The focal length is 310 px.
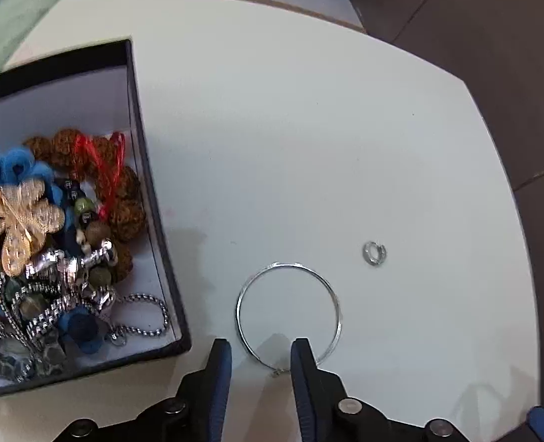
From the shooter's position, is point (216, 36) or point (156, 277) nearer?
point (156, 277)

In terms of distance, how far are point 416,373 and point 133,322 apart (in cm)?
14.3

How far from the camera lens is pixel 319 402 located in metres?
0.073

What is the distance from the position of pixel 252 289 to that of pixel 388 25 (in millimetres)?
1275

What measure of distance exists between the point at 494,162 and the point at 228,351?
29.5 centimetres

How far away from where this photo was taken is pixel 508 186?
9.23 inches

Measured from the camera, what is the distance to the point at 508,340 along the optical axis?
166 millimetres

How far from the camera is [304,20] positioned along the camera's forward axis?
0.234 meters

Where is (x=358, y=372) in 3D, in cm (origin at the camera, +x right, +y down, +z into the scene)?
(4.2, 7.0, 12.8)

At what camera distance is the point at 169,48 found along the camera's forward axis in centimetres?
17.5

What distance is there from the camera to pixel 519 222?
22.0cm

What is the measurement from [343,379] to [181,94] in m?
0.173

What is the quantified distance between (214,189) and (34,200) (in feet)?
0.269

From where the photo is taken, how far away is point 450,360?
146mm

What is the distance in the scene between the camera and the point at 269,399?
11.2cm

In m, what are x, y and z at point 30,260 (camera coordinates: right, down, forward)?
(-0.077, 0.009, 0.075)

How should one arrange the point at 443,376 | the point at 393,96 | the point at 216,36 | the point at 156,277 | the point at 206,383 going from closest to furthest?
the point at 206,383
the point at 156,277
the point at 443,376
the point at 216,36
the point at 393,96

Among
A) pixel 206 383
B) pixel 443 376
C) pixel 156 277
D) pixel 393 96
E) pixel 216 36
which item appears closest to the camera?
pixel 206 383

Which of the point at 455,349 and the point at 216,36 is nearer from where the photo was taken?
the point at 455,349

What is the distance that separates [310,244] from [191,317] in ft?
0.217

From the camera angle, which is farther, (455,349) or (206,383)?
(455,349)

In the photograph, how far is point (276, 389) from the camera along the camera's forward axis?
11.5 centimetres

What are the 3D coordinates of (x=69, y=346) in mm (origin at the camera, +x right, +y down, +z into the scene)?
(-75, 44, 88)
